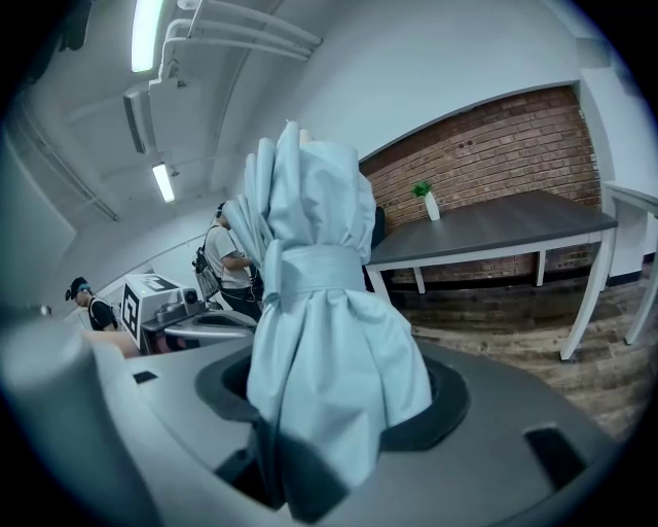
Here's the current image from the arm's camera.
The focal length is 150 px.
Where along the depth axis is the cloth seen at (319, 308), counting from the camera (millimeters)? Estimated at 81mm.
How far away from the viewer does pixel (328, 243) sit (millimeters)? Maybe 100mm.
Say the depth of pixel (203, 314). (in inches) 6.7in, roughly.
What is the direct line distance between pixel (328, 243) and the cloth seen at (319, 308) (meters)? 0.041m
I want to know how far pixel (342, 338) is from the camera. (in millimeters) It's about 75mm away.
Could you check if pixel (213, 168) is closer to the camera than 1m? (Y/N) N
